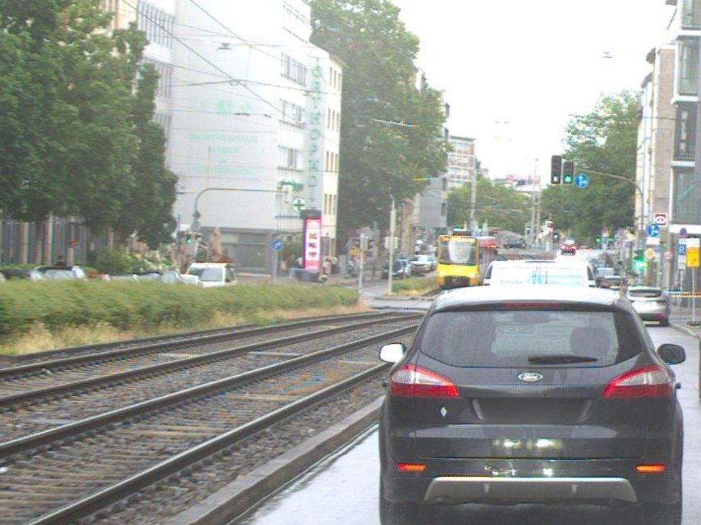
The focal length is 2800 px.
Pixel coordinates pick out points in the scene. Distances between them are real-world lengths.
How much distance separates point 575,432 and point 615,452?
0.26 meters

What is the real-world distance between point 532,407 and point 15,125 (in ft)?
179

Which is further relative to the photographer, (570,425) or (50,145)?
(50,145)

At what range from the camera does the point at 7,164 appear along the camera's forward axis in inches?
3148

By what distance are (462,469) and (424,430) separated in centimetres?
31

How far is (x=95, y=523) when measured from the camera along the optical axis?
16.8m

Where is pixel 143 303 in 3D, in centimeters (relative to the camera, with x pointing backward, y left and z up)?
(-5536, 409, -80)

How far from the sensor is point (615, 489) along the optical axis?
608 inches

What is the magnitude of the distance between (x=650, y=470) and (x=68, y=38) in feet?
218

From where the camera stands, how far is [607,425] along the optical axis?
1536 cm

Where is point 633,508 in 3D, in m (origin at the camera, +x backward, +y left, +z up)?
(-15.85, -1.61, -1.39)

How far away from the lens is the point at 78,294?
4862 centimetres

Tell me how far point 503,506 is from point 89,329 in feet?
103

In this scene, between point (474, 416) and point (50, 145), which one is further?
point (50, 145)

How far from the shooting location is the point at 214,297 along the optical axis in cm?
6466

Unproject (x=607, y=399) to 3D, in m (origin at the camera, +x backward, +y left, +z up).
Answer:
(-15.34, -1.41, -0.75)

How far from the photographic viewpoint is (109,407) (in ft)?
96.6

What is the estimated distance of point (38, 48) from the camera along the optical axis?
69.1m

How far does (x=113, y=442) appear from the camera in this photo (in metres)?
25.0

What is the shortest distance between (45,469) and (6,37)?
157 feet
